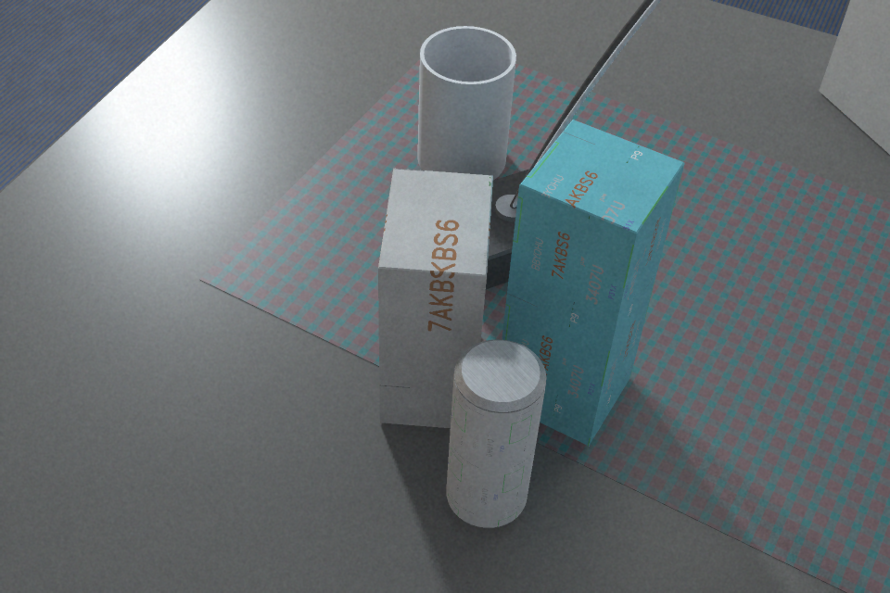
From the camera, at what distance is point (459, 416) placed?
2.187 ft

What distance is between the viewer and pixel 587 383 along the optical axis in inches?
29.14

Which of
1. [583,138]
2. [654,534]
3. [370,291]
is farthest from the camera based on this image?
[370,291]

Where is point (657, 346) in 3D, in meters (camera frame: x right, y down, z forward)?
(0.157, 0.037, 0.847)

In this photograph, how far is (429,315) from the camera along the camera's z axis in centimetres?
70.4

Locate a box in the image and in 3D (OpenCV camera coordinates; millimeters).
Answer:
(430, 290), at (-9, -4, 687)

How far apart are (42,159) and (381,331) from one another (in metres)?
0.406

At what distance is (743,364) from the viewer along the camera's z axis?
33.00 inches

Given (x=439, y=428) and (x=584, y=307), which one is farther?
(x=439, y=428)

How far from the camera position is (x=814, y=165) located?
3.248 feet

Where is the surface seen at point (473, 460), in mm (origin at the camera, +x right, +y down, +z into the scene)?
(17, 97, 684)

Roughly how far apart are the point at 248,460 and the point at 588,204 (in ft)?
0.963

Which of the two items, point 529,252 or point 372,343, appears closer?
point 529,252

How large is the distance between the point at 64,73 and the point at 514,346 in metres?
1.928

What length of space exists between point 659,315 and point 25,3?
6.780 feet

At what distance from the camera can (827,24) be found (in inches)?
100.74

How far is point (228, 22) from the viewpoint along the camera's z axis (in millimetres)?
1098

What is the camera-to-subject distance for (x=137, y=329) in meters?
0.841
